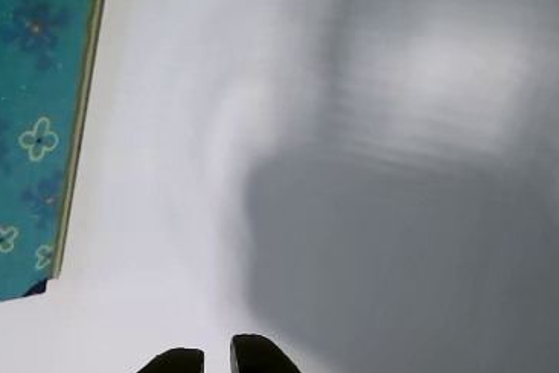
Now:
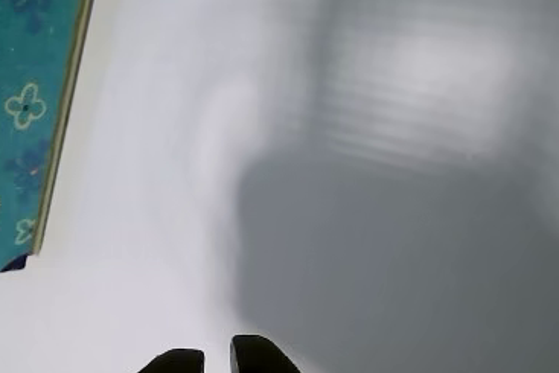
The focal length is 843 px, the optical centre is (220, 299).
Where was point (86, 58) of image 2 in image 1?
[95, 90]
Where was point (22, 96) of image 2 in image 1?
[34, 130]
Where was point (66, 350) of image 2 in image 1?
[92, 371]
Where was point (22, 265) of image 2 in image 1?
[42, 289]
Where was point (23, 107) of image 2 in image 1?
[36, 140]
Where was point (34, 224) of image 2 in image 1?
[52, 249]
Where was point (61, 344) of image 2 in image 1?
[88, 365]
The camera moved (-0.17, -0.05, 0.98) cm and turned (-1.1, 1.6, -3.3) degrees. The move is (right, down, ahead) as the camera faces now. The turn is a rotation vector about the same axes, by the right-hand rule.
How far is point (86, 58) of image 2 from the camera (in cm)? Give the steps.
Same point in image 1: (95, 90)
Lens distortion: too large to triangulate
Depth ≈ 20.0 cm
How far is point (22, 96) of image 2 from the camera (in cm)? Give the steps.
Same point in image 1: (34, 130)
Lens distortion: too large to triangulate
Depth ≈ 19.1 cm
